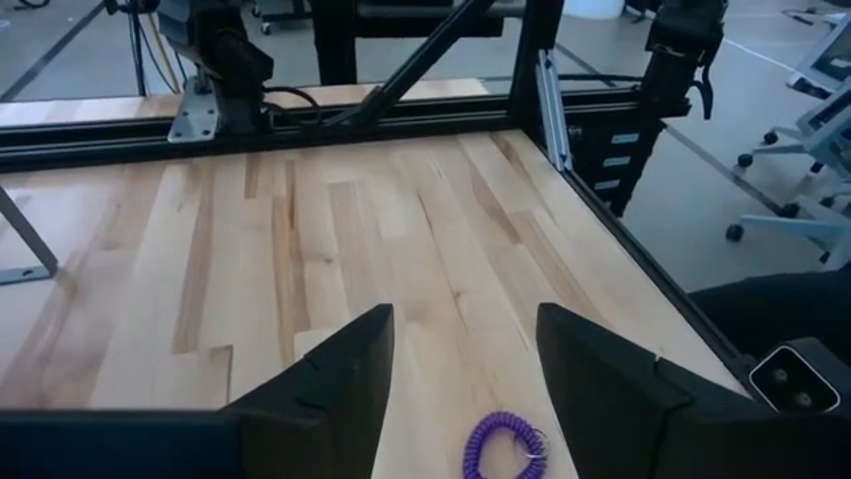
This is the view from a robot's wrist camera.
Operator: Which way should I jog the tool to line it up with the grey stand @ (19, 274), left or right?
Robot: left
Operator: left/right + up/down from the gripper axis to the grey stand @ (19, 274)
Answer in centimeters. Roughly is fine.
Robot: 35 to the left, then 9 down
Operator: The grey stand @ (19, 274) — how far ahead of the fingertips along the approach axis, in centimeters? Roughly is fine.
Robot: 23
